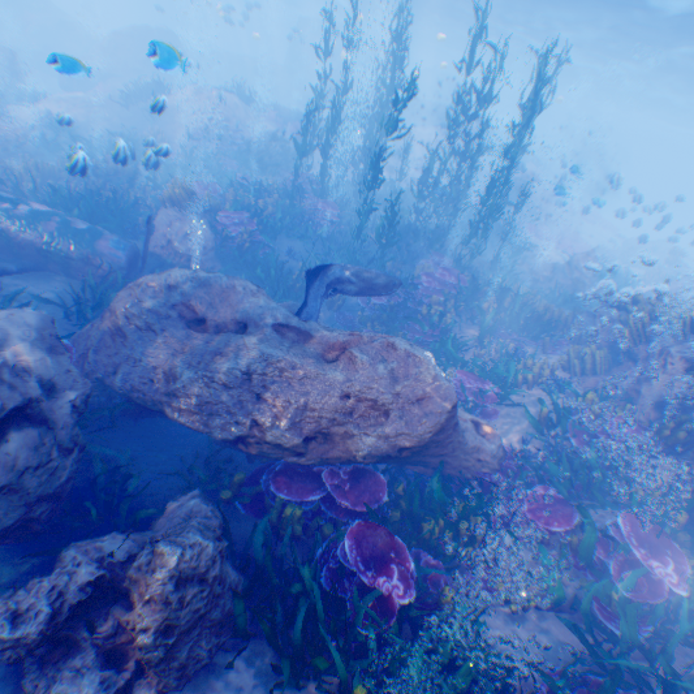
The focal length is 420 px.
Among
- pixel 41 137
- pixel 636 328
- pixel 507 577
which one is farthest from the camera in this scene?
pixel 41 137

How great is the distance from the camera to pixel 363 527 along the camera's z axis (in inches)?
199

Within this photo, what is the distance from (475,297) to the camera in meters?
12.6

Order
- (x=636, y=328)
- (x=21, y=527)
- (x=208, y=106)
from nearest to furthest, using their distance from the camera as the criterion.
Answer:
(x=21, y=527)
(x=636, y=328)
(x=208, y=106)

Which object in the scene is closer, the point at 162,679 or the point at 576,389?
the point at 162,679

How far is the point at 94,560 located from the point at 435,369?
469 cm

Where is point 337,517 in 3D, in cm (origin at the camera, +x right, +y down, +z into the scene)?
(-14, 250, 607)

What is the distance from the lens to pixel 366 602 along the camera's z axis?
4617 millimetres

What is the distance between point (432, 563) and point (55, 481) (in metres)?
4.82

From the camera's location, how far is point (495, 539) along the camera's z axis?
5808 mm

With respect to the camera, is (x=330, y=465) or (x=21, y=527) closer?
(x=21, y=527)

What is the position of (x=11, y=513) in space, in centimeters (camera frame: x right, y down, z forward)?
(-337, 167, 411)

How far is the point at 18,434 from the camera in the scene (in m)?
4.18

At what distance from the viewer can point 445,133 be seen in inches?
1472

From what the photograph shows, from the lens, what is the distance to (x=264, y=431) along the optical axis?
5888mm

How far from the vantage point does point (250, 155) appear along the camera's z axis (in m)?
21.5

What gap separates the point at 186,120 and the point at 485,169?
2274 cm

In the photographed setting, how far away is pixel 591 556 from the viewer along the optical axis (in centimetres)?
566

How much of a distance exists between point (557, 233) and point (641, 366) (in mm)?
27479

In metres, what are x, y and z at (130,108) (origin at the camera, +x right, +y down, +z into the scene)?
(-11.38, -12.52, 22.03)

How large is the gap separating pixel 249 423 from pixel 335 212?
36.5 feet

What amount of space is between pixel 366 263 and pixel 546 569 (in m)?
10.2
